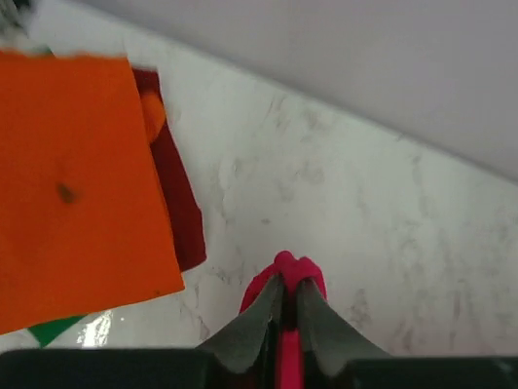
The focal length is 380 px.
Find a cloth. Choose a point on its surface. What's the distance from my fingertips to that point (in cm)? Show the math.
Where the fingertips would meet: at (289, 283), depth ≈ 14.9 cm
Cloth: at (70, 180), depth ≈ 29.2 cm
Ahead = object depth - fingertip depth = 29.2 - 14.9 = 14.3 cm
Right of the fingertips ≈ -17.1 cm
Down from the fingertips ≈ -6.0 cm
Total distance = √(ahead² + right² + down²) = √(14.3² + (-17.1)² + (-6.0)²) = 23.1 cm
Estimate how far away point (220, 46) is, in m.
0.439
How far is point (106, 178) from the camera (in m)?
0.302
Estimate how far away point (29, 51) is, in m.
0.385
